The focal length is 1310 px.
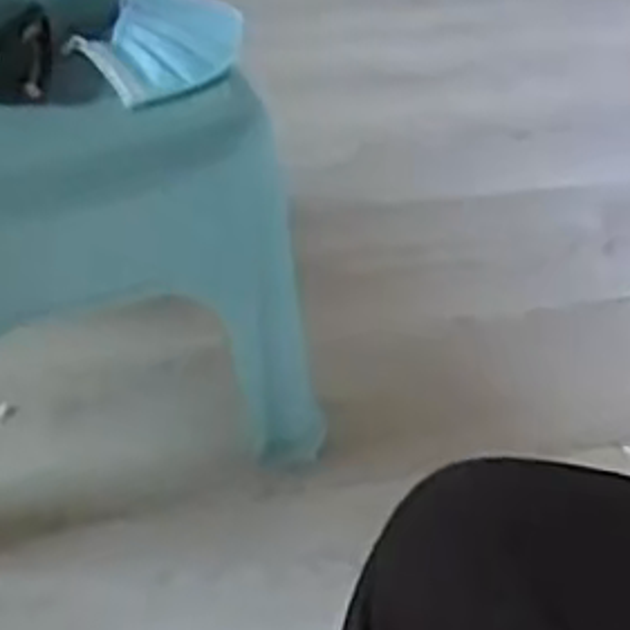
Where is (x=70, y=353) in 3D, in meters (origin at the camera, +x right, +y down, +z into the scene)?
(-0.216, 0.033, 1.184)

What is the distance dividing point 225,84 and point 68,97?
118 mm

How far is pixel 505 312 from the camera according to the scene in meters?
1.38

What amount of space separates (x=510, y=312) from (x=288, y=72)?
15.32 inches

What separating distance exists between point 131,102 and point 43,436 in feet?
1.16

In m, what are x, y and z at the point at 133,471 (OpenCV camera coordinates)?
(-0.166, 0.144, 1.225)

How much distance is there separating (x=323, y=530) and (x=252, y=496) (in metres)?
0.07

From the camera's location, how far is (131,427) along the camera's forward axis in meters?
1.22

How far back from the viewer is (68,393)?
1195 mm

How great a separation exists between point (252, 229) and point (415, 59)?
880 millimetres

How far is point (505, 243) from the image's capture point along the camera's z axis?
4.664 ft

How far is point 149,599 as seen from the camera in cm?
100.0

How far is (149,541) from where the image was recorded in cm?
104.4

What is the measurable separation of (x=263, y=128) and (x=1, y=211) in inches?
8.31

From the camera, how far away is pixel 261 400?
1.11 meters

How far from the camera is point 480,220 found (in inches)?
56.77

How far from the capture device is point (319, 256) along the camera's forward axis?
1.33 metres

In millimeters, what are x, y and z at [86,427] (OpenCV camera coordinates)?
(-206, 101, 1208)

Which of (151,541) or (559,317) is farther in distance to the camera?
(559,317)

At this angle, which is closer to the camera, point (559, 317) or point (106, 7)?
point (106, 7)
